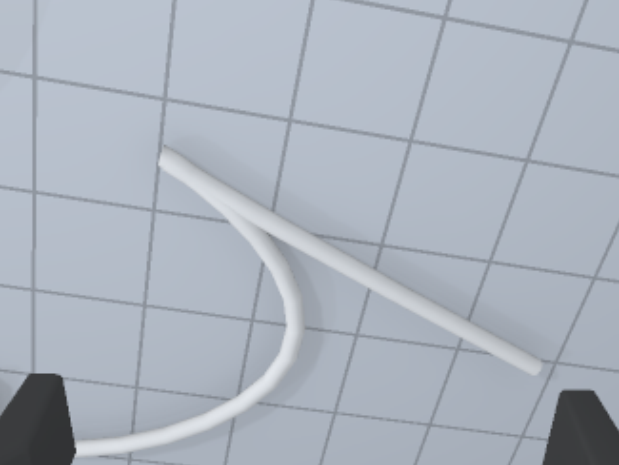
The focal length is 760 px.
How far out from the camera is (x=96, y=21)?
7.82 inches

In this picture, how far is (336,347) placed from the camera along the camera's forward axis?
253mm

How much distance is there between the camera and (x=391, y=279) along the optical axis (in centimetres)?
23.7

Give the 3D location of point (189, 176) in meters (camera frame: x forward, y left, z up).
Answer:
(0.214, 0.034, 0.016)

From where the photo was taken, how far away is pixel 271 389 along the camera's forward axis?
25.4 cm

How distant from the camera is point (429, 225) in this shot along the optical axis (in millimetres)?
231

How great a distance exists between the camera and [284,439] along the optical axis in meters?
0.27

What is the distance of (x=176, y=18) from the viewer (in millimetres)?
199

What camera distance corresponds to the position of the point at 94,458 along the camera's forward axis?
275 millimetres

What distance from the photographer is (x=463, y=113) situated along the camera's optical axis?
0.21 m

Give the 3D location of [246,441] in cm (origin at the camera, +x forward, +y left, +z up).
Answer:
(27.3, 2.3, -7.6)
